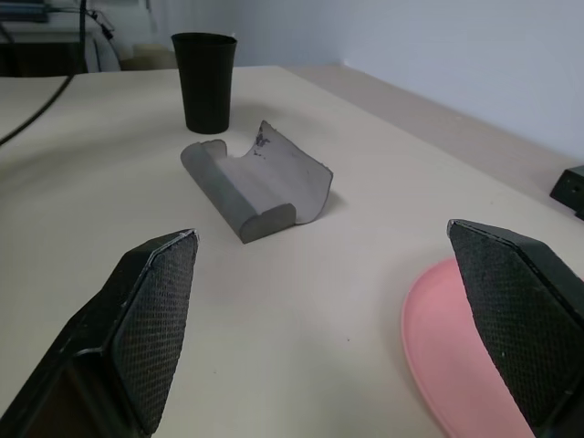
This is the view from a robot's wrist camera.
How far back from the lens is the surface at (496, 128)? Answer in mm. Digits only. 626
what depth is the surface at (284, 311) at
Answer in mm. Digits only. 260
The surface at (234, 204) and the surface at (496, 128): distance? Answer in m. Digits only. 0.530
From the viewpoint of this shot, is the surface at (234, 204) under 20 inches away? Yep.
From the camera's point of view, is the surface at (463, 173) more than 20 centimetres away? Yep.
